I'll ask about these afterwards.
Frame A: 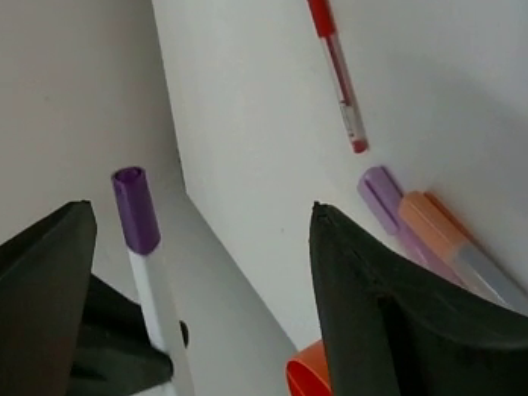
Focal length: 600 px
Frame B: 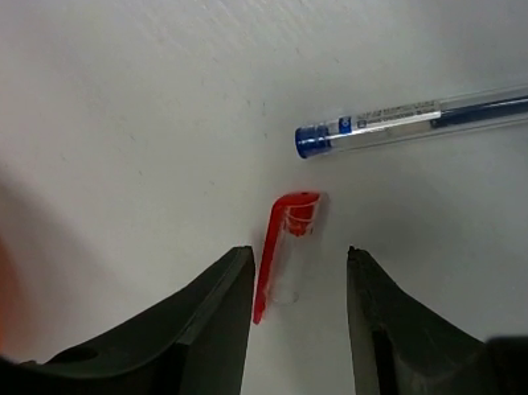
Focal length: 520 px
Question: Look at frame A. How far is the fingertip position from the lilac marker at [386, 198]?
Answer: ~26.8 centimetres

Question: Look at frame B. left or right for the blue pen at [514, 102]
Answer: right

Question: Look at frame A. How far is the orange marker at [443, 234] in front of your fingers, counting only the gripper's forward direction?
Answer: ~9.8 centimetres

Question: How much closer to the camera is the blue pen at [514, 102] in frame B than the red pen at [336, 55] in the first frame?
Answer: 26.6 centimetres

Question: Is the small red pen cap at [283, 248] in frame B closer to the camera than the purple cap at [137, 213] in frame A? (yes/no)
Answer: yes

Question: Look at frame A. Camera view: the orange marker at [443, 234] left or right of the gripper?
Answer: right

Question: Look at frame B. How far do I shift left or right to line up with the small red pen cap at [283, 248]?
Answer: left: 0.4 centimetres

